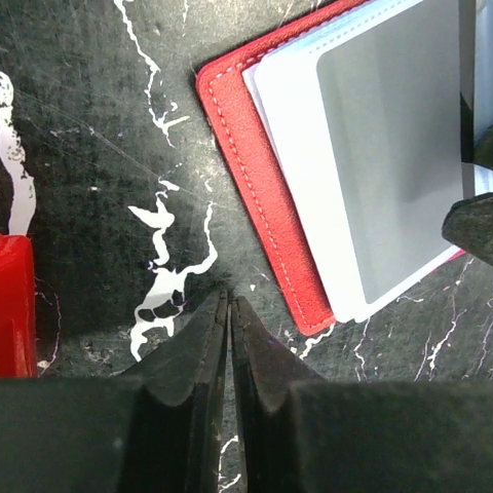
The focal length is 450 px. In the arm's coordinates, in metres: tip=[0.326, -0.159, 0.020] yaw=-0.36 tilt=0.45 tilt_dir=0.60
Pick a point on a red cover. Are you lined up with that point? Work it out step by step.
Red cover: pixel (231, 113)
Where the gripper would land: (223, 295)
Offset right in the picture ≈ 0.002 m
Offset up in the picture ≈ 0.063 m
Picture right, in the arm's axes = (cos(yaw), sin(yaw)) = (cos(-0.36), sin(-0.36)) = (0.936, -0.352)
Picture up, in the arm's axes = (-sin(yaw), cos(yaw)) = (0.352, 0.936)
Move = offset right × picture right + offset up × picture up = 0.002 × (0.936, -0.352) + 0.063 × (0.352, 0.936) = (0.024, 0.058) m
Goal = tip + move = (0.326, -0.159) + (0.024, 0.058) = (0.350, -0.101) m
Length of the move = √(0.024² + 0.058²) = 0.063 m
Lined up (within 0.02 m)? 0.063 ≥ 0.02, so no
